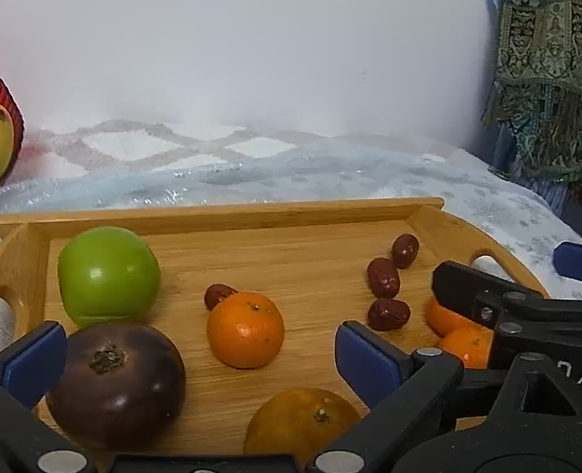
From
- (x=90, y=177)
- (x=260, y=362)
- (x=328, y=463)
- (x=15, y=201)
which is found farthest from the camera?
(x=90, y=177)

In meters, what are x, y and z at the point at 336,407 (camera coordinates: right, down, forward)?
(0.021, 0.072, 0.192)

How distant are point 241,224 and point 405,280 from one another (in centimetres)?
13.2

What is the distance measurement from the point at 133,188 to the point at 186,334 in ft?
0.56

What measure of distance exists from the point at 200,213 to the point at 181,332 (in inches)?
4.24

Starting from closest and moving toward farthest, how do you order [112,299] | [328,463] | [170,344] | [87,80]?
[328,463], [170,344], [112,299], [87,80]

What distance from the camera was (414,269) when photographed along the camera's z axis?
363 mm

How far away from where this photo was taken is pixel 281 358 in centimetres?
26.8

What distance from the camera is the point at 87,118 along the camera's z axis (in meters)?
0.57

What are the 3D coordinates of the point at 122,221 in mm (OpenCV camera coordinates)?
(-121, -10, 326)

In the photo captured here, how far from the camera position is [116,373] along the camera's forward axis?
184mm

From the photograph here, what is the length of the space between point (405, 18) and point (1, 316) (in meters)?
0.65

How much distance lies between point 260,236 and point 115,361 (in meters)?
0.19

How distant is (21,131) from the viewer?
37.3cm

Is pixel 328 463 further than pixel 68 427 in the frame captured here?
No

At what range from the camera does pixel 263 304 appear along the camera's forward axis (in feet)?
0.83

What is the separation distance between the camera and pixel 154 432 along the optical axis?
0.19 metres

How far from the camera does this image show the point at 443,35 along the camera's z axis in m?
0.68

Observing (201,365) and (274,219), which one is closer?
(201,365)

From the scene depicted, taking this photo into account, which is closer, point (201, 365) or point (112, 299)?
point (112, 299)

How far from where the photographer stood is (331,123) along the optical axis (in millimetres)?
702

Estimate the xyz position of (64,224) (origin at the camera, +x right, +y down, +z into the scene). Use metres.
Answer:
(-0.160, -0.007, 0.309)

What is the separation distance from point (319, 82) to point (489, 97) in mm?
292
